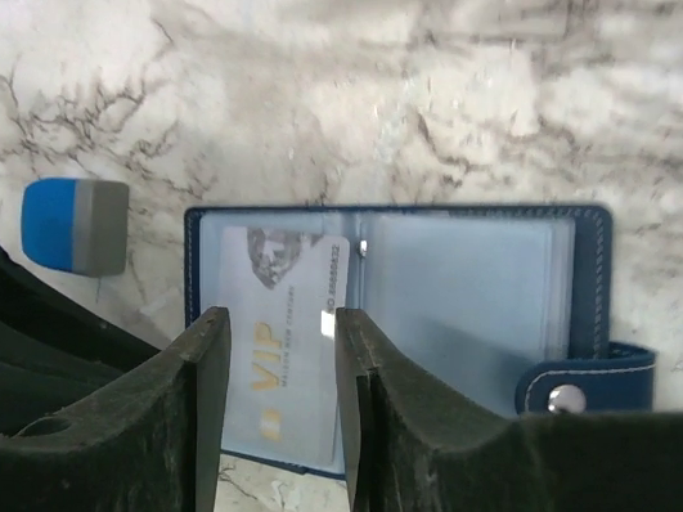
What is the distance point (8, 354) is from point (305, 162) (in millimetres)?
120

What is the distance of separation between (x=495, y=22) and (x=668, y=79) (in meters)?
0.054

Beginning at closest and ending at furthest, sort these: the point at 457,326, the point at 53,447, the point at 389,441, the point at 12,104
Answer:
the point at 53,447 < the point at 389,441 < the point at 457,326 < the point at 12,104

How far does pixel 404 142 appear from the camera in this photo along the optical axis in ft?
0.645

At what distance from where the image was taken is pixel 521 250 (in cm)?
17.3

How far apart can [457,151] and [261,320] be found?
94mm

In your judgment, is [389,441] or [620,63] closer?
[389,441]

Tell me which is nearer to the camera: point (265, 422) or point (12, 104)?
point (265, 422)

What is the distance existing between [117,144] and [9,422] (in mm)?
132

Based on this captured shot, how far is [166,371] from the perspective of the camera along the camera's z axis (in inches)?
3.80

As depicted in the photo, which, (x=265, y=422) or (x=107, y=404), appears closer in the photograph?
(x=107, y=404)

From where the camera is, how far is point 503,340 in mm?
174

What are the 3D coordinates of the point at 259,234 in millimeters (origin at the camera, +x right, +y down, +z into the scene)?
(-31, -8, 210)

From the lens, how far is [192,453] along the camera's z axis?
0.101 meters

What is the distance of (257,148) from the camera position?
22.1 cm

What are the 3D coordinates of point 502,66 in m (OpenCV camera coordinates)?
(0.052, -0.061, 0.182)

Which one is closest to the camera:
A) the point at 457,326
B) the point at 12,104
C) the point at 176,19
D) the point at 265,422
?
the point at 457,326

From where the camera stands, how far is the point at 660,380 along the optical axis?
16.9 centimetres

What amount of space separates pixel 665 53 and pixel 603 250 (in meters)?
0.059

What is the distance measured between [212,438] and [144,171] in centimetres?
15.7

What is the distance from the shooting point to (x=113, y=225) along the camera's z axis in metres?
0.245

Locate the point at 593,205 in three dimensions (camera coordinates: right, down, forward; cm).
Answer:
(7.5, -1.5, 17.0)

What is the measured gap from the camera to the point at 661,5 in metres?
0.164
